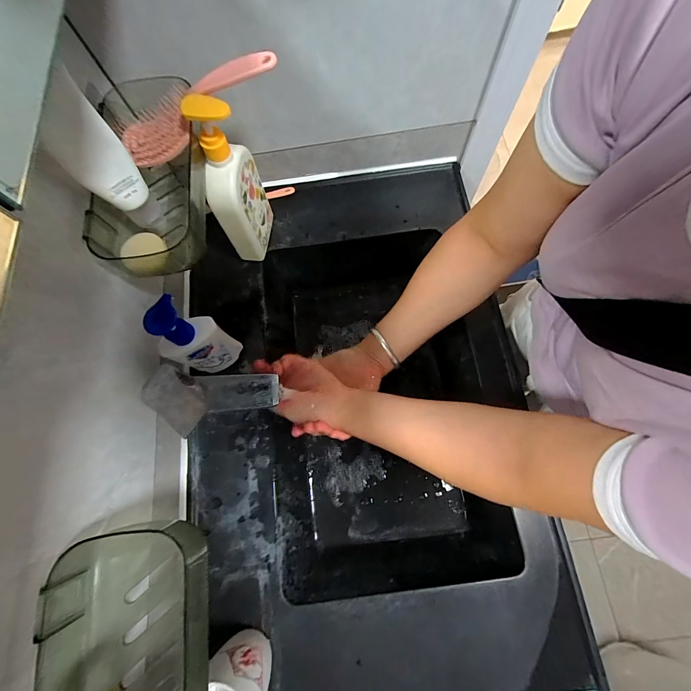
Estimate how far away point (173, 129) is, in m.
0.358
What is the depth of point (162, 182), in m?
0.364
